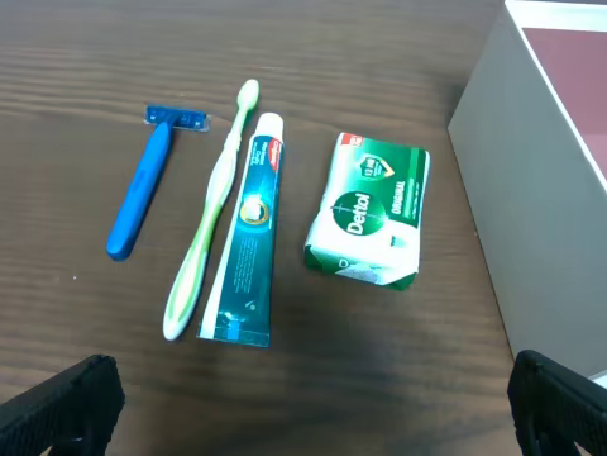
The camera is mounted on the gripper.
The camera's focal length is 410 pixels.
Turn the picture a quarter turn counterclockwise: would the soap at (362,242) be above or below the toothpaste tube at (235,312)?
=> above
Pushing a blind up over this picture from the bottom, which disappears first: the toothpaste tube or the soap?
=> the toothpaste tube
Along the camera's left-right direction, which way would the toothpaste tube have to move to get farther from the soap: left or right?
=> left
